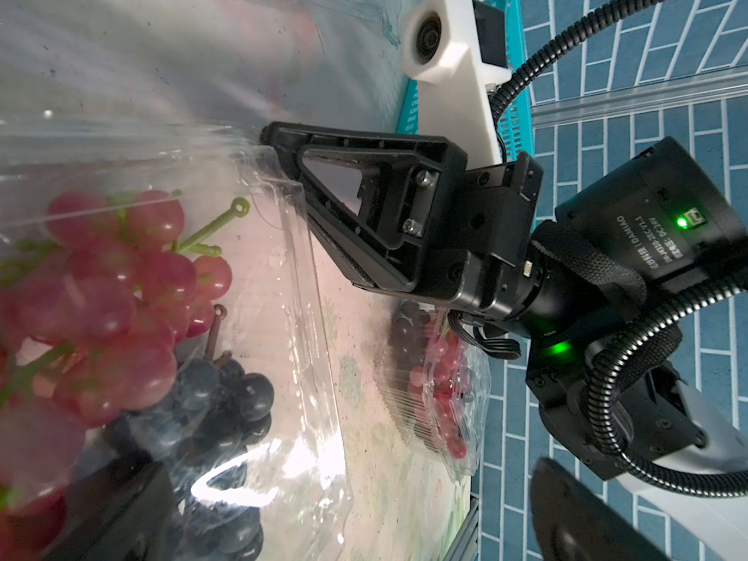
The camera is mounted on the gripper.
**What's the sideways correction so the jaws line up with the red-grape container at (436, 371)? Report lengths in mm. No need to be exact.**
74 millimetres right.

**The red-grape container at (436, 371): how far in front of the fingers, along the direction the hand points? Report lengths in mm. No need to be exact.**
180 millimetres.

